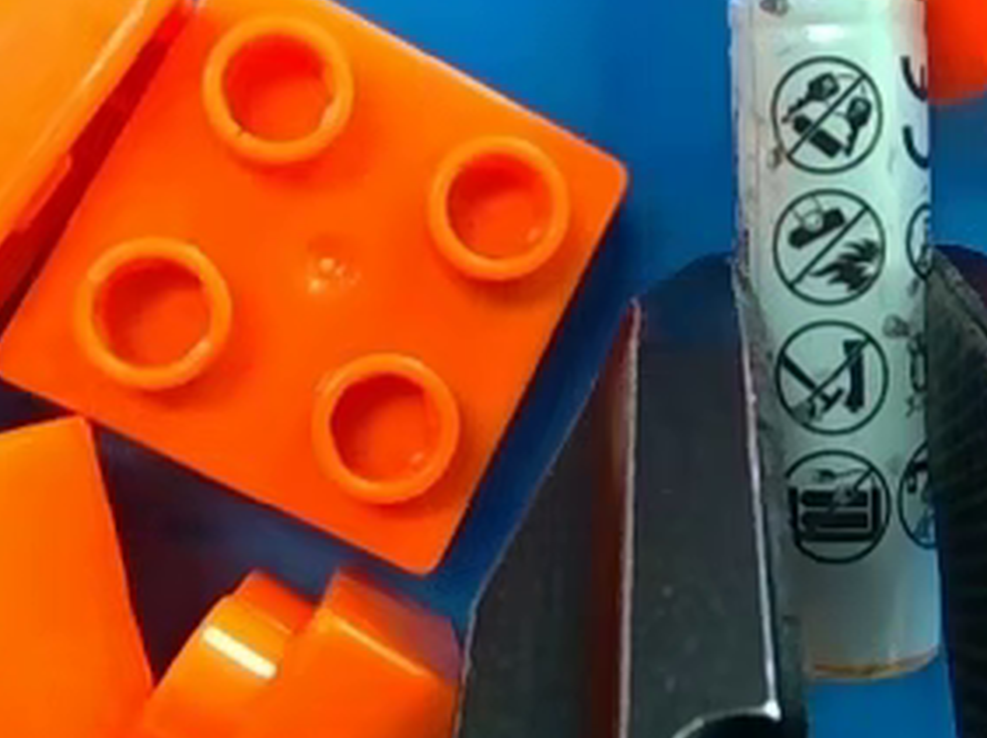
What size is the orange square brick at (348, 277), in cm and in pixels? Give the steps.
Actual size ≈ 3.3 cm
Edges: (107, 157), (533, 370)
Apparent size = √((533 − 107)² + (370 − 157)²) = 476 px
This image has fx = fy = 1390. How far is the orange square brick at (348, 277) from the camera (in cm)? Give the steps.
Depth = focal length × actual size / apparent size = 1390 × 3.3 / 476 = 9.6 cm
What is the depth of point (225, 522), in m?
0.10
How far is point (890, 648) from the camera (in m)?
0.10
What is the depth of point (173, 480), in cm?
10.3
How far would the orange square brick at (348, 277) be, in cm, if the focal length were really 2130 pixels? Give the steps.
Depth = focal length × actual size / apparent size = 2130 × 3.3 / 476 = 14.8 cm
